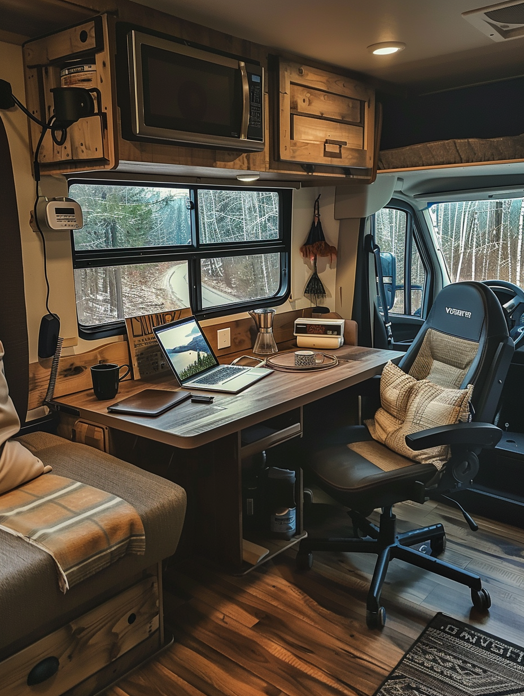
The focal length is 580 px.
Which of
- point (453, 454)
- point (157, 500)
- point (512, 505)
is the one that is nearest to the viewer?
point (157, 500)

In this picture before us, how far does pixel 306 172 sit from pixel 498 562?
1.94 meters

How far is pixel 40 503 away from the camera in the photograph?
1696 mm

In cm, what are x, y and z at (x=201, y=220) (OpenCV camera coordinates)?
(-30, -64, 287)

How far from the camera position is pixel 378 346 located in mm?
3662

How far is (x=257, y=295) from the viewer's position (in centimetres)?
332

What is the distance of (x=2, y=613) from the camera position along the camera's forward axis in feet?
4.51

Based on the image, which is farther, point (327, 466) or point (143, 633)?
point (327, 466)

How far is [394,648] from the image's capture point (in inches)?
78.1

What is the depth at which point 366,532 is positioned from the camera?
2.54 m

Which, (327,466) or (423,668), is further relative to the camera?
(327,466)

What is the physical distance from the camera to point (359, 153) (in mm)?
2918

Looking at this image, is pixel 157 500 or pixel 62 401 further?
pixel 62 401

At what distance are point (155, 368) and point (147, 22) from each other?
1356mm

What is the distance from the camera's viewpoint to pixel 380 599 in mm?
2256

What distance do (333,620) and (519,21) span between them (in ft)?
7.50

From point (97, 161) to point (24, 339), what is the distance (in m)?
0.71

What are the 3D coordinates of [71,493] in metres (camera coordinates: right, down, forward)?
(-0.58, 0.44, 1.74)

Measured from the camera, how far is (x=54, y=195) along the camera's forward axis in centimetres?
221

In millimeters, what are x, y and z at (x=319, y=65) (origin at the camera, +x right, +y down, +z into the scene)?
(265, -1289, 2637)

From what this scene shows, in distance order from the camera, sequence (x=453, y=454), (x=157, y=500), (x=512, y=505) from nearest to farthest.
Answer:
1. (x=157, y=500)
2. (x=453, y=454)
3. (x=512, y=505)

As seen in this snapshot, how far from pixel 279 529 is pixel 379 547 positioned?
1.53 ft

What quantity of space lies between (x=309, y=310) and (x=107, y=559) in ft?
7.44
